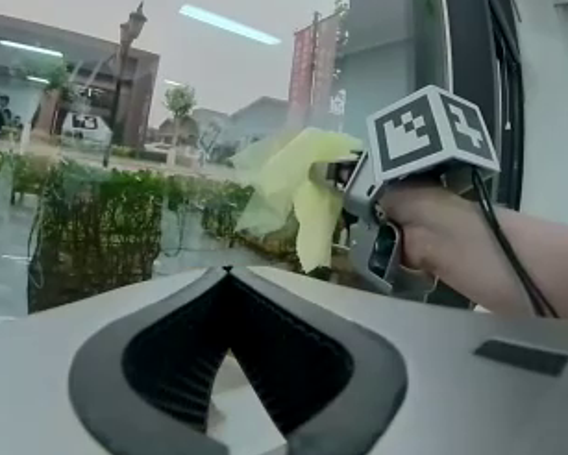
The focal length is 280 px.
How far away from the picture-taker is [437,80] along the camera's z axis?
703 mm

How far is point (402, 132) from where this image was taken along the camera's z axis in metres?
0.21

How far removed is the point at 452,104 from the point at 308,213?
0.630 ft

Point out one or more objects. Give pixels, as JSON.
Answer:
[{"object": "yellow cloth", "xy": [296, 193]}]

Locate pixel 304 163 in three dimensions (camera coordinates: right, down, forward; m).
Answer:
(0.027, -0.079, 0.352)

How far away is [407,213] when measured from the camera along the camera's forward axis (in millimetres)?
231

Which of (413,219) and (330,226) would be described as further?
(330,226)

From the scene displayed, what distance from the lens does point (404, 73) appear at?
2.466 ft

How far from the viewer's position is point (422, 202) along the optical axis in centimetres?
22.4

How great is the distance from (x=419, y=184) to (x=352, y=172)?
0.222ft

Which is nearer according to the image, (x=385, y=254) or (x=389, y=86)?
(x=385, y=254)

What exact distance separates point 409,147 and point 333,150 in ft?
0.43

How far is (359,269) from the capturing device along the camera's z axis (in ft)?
0.87

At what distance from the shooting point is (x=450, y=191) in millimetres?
224

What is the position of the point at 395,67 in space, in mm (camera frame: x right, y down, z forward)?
(359, -455, 749)

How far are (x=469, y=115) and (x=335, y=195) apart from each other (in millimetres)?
161

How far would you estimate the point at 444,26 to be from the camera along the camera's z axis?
2.139 ft

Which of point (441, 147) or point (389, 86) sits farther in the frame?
point (389, 86)
